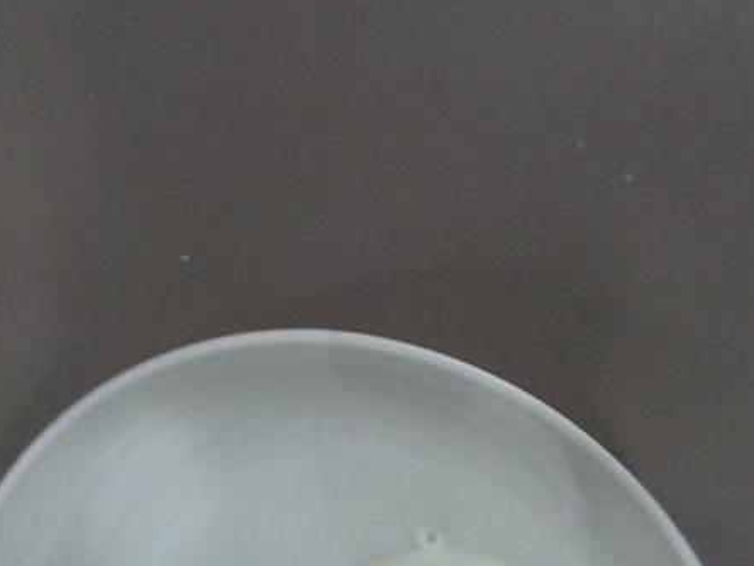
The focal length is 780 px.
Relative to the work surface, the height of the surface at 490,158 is 0.0 in.
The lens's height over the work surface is 9.0 in.
